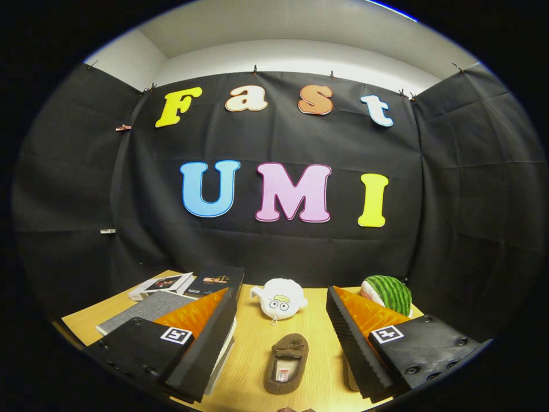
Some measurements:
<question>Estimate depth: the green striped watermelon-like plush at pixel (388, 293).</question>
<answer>approximately 43.1cm</answer>
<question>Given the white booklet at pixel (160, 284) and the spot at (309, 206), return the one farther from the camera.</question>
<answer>the spot at (309, 206)</answer>
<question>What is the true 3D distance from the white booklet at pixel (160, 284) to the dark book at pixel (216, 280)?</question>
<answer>approximately 24.4cm</answer>
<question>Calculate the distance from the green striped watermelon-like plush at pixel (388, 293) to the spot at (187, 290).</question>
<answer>approximately 63.0cm</answer>
